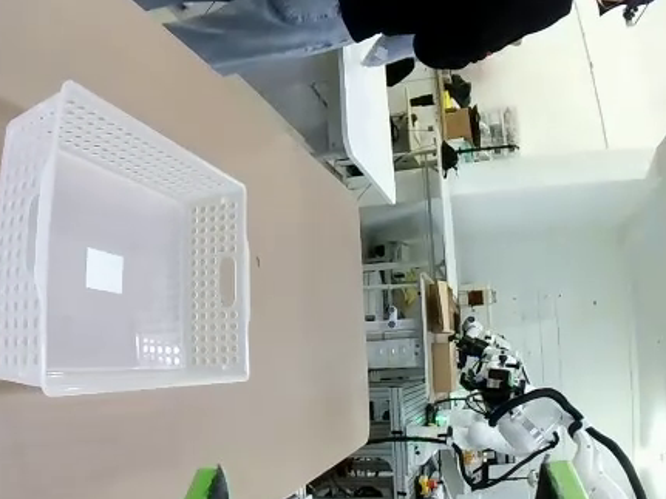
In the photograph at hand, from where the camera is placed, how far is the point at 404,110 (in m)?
4.213

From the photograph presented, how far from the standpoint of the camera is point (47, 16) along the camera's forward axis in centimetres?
41.4

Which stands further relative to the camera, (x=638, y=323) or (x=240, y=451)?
(x=638, y=323)

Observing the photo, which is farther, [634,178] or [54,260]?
[634,178]

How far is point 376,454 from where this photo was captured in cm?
245.1

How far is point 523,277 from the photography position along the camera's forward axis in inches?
179.36

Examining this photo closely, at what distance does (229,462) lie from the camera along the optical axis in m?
0.638

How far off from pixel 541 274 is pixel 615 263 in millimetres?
652

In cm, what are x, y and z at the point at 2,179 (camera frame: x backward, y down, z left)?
(-36.7, -5.7, 24.7)

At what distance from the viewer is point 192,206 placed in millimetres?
610

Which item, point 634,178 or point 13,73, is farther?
point 634,178

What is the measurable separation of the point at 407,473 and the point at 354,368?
1432 millimetres

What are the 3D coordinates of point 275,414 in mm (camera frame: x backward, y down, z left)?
(-776, 235, 84)

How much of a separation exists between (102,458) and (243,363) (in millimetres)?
179

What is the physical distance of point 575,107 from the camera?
12.989 ft

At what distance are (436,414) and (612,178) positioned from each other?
2480 mm

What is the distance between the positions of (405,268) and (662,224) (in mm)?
2092

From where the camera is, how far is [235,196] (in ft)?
1.941

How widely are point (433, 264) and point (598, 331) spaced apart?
1570 mm

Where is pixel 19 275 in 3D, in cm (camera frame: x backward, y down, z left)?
(-33.2, 1.3, 20.9)

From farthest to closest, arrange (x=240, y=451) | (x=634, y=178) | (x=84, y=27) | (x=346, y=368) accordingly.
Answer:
1. (x=634, y=178)
2. (x=346, y=368)
3. (x=240, y=451)
4. (x=84, y=27)

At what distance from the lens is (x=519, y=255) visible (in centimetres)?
455.9

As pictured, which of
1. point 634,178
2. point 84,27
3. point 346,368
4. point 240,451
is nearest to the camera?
point 84,27
